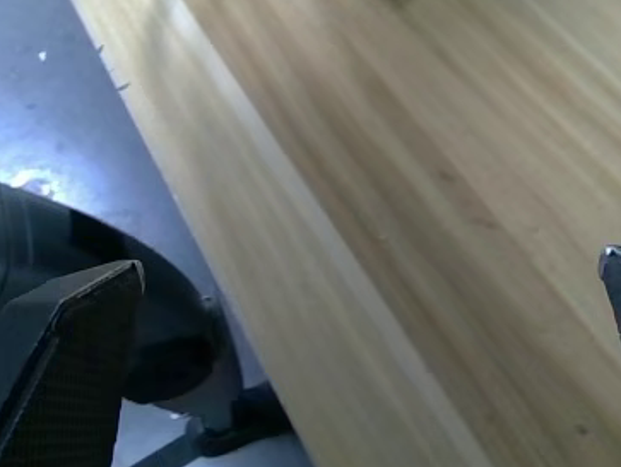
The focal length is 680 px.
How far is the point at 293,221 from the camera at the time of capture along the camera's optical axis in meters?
0.291

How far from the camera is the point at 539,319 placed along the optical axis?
0.820 feet

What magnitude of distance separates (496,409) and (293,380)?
76 mm

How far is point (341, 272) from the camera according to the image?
27.5cm

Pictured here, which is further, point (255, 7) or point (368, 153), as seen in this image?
point (255, 7)

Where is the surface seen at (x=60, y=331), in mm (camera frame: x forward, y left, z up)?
(74, 27, -11)

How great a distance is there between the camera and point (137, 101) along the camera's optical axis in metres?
0.342

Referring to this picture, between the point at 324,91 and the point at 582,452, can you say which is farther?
the point at 324,91

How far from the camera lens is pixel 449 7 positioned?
0.328m

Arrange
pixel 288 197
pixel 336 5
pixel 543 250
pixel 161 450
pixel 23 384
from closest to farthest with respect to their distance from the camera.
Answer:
pixel 23 384, pixel 543 250, pixel 288 197, pixel 336 5, pixel 161 450

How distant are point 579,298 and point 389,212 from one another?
0.082 metres

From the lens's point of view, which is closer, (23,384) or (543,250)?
(23,384)

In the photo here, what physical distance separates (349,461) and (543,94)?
0.175m

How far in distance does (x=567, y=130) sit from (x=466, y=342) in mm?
103

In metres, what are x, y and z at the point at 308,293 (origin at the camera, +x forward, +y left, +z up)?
(0.274, 0.001, -0.024)

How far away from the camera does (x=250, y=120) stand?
320 mm

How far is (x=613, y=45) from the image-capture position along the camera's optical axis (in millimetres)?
298

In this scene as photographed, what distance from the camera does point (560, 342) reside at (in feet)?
0.802

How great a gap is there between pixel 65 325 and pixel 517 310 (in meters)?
0.207

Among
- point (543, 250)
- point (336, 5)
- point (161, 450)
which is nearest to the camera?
point (543, 250)

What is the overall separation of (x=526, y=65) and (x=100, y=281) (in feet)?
0.854

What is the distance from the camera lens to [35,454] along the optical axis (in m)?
0.066

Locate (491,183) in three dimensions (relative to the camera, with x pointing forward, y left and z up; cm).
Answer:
(28.0, -7.5, 2.1)
